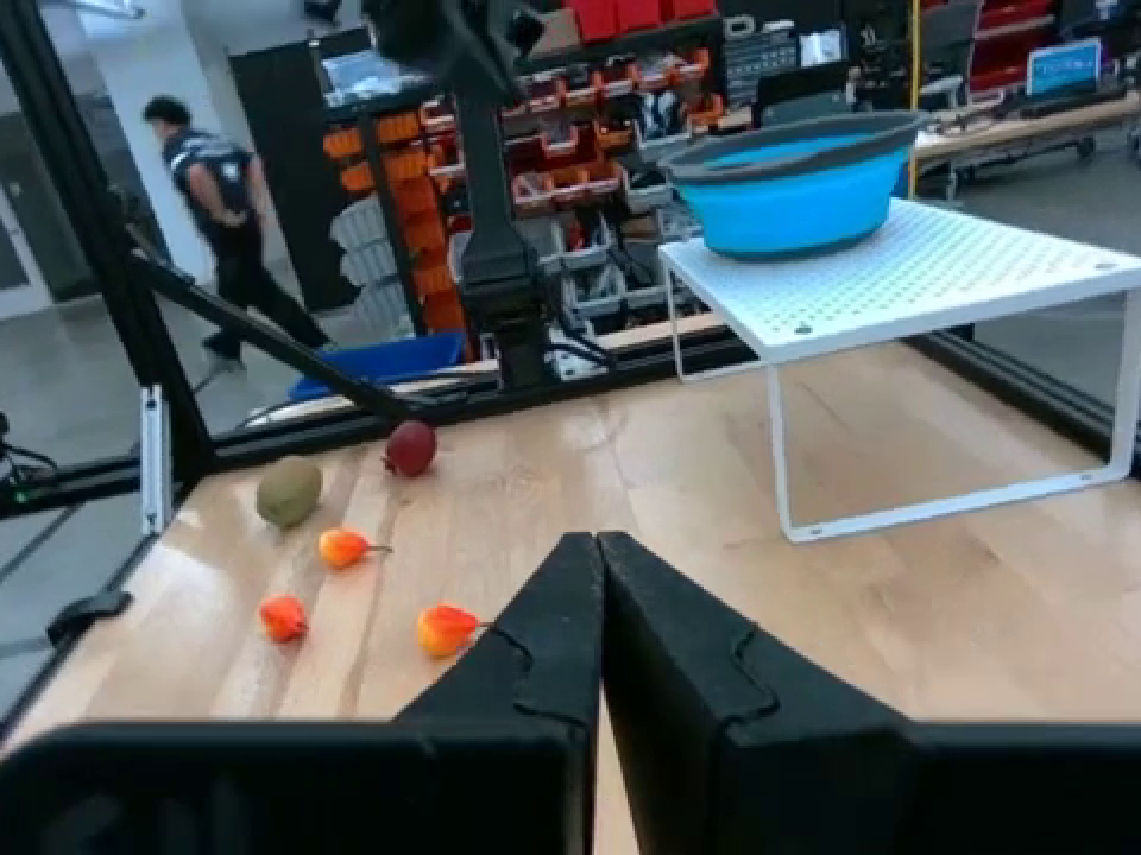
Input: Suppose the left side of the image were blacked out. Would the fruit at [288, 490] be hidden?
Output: yes
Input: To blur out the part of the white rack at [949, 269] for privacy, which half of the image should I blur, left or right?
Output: right
